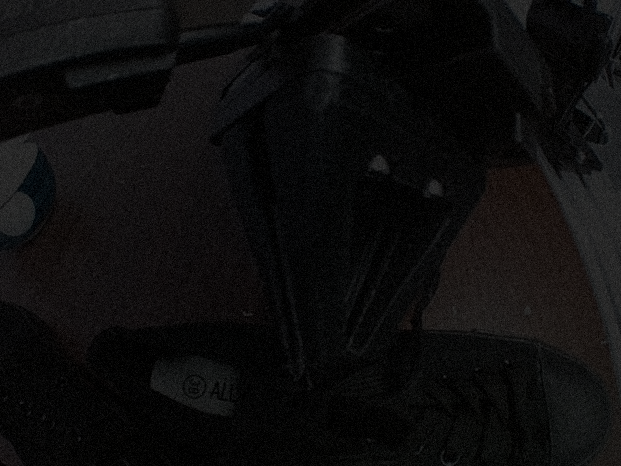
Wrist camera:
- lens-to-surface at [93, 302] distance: 199 mm
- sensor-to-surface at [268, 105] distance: 67 mm
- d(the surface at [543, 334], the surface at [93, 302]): 313 mm
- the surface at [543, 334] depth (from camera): 170 mm
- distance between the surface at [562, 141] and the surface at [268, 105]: 336 mm
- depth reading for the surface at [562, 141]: 262 mm
